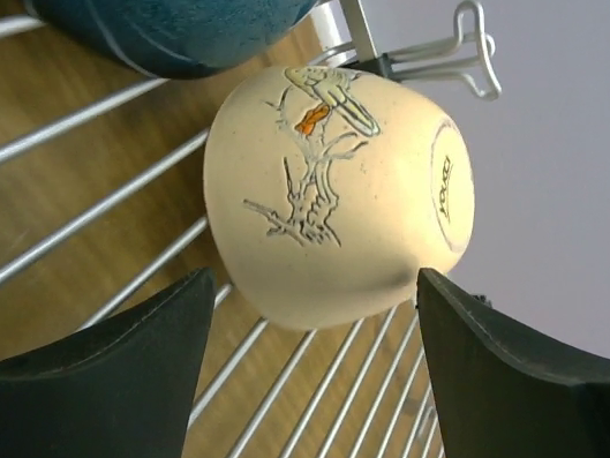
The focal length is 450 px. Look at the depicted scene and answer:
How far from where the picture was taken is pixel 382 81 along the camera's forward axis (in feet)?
0.488

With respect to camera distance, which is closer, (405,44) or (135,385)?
(135,385)

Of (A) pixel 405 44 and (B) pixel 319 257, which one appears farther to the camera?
(A) pixel 405 44

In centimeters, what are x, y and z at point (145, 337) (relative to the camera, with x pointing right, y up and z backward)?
(-3.3, -2.2, -9.5)

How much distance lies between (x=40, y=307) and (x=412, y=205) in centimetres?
12.2

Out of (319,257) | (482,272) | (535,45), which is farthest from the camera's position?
(482,272)

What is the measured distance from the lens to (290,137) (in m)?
0.137

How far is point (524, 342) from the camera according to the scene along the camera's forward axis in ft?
0.261

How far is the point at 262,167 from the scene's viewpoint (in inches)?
5.41

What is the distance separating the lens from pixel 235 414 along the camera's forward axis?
0.213 meters

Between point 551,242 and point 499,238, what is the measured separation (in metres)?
0.038

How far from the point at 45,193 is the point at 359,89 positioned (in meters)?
0.107

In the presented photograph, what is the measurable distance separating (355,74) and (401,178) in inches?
1.63

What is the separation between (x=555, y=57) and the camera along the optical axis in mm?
268

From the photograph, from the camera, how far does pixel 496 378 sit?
61 mm

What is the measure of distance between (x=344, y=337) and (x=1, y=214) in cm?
20.3

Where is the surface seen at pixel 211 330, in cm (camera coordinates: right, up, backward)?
(-2.2, -2.4, -10.9)

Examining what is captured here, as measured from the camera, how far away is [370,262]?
0.447 feet

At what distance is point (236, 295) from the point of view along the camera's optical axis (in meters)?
0.137

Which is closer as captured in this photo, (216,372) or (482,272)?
(216,372)

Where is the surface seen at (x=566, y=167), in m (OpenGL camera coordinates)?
(0.182, 0.042, -0.302)

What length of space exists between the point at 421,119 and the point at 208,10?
7.0 centimetres

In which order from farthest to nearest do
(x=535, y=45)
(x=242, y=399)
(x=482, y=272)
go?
(x=482, y=272) → (x=535, y=45) → (x=242, y=399)
